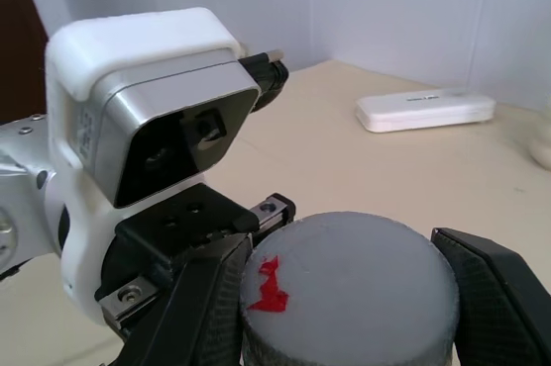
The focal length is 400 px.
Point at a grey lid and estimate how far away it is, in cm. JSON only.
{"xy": [348, 293], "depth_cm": 8.3}
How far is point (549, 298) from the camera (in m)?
0.066
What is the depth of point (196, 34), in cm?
10.0
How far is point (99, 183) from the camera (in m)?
0.111
